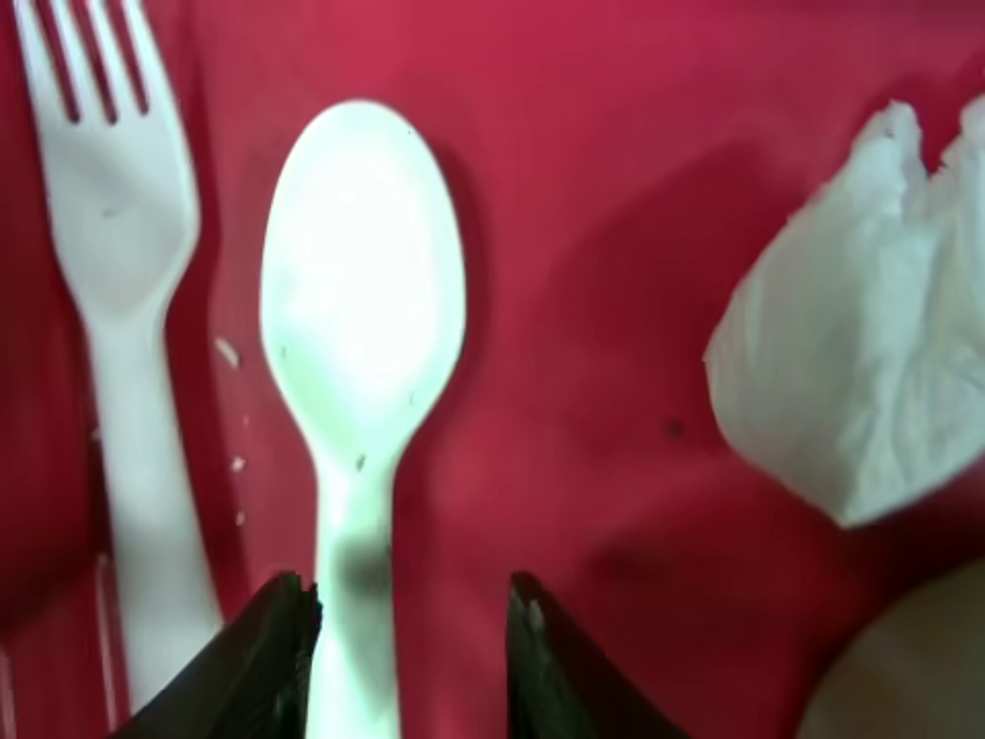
Q1. After a left-right flip of the image, is the white fork at 124,226 to the left or right of the white tissue wad at 883,352?
A1. Right.

Q2. To move the white fork at 124,226 to the centre of the picture, should it be slid left or right?
A2. Right.

Q3. Which half of the photo would a careless crop have to discard to lose the white tissue wad at 883,352, right or left?
A3. Right.

